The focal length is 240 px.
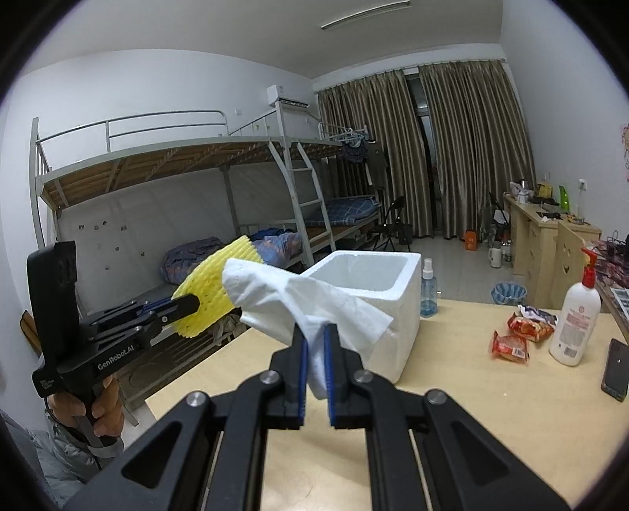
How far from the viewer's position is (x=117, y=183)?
136.9 centimetres

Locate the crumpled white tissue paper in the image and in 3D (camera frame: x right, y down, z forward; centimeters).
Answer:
(299, 303), at (-0.8, 1.9, 12.6)

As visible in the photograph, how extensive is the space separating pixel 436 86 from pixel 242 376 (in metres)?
3.91

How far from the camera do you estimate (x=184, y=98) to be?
1880 millimetres

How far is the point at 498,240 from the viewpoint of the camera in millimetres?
2300

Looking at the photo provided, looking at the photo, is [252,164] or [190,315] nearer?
[190,315]

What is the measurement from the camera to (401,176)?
10.903ft

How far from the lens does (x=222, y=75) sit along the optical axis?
216.9 centimetres

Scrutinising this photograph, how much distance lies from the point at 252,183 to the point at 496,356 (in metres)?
2.97

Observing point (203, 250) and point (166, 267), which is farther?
point (203, 250)

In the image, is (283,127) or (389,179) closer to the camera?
(283,127)

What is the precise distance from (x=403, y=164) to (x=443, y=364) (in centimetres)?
355.1

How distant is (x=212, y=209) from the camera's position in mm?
2390

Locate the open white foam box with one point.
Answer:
(377, 291)

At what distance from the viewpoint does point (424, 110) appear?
281.0 cm

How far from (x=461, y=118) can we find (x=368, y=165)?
1.60 meters

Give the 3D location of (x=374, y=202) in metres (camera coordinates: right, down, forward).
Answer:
(0.910, -0.998, 3.504)

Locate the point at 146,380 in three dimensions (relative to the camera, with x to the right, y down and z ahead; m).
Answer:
(-1.274, 0.853, 1.344)

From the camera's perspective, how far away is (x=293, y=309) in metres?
0.12

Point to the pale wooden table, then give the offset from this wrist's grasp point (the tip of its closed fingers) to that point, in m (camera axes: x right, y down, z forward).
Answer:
(491, 413), offset (0.244, 0.165, 0.090)
